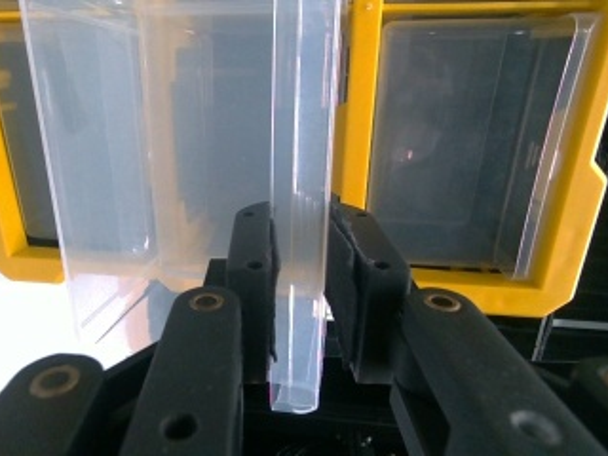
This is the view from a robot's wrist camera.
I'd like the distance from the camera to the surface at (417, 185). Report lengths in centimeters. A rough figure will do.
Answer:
21
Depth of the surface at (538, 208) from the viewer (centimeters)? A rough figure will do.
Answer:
20
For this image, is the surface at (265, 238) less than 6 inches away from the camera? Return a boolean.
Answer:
true
